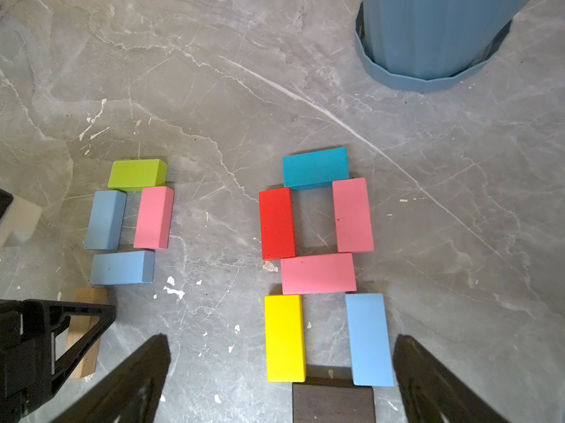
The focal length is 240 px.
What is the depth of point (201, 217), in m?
0.25
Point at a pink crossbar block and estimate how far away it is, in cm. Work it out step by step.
Location: (324, 280)
Endpoints: (281, 276), (354, 271)
Apparent size = sqrt((354 - 281)**2 + (276 - 271)**2) = 73 px
Real size ~ 5.9 cm
Distance = focal length * real size / apparent size = 240 * 5.9 / 73 = 19.4 cm
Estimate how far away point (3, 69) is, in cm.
36.7
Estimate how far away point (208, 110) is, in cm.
27.6
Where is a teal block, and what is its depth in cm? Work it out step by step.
Location: (315, 168)
Endpoints: (283, 175), (348, 165)
Apparent size = sqrt((348 - 283)**2 + (175 - 165)**2) = 66 px
Real size ~ 5.9 cm
Distance = focal length * real size / apparent size = 240 * 5.9 / 66 = 21.5 cm
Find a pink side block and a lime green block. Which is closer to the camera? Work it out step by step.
Pink side block: pixel (352, 215), depth ~ 20.3 cm
Lime green block: pixel (137, 174), depth ~ 25.8 cm
Depths: 20.3 < 25.8
Answer: pink side block
